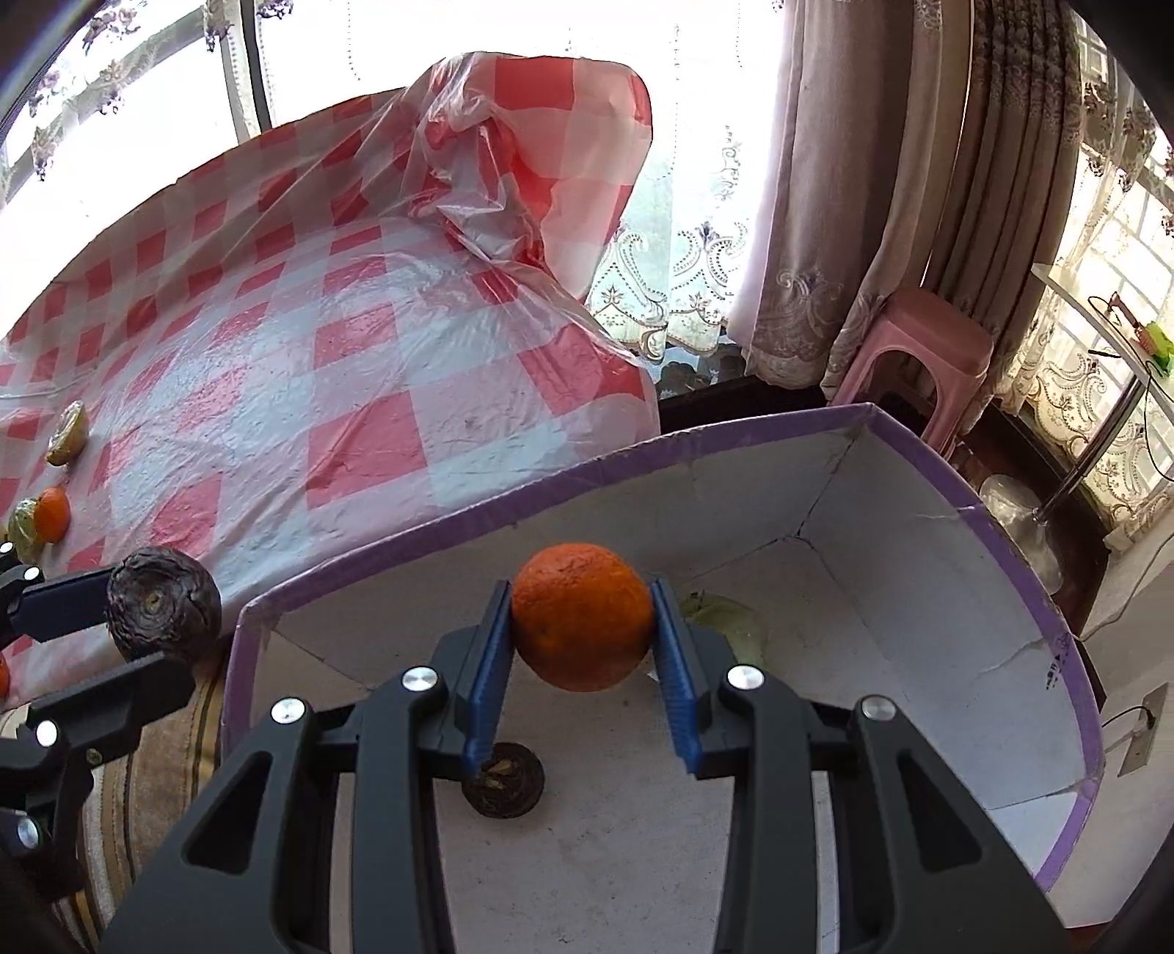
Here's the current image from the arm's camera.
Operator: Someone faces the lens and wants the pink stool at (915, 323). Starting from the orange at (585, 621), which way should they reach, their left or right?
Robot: left
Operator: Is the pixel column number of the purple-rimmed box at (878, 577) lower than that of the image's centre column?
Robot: no
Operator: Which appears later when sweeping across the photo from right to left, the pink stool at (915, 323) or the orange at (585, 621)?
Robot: the orange
